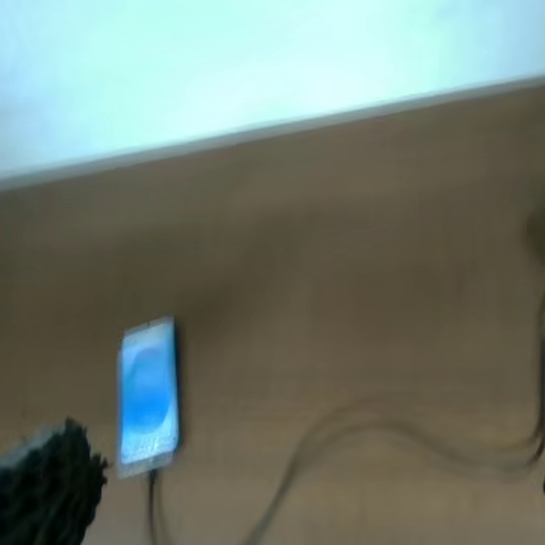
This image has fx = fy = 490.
Q: The phone located at [149, 424] length in centimeters?
A: 17.2 centimeters
Q: How far away does the phone located at [149, 424] sit from the point where this was shot in centimeters?
A: 55.0 centimeters
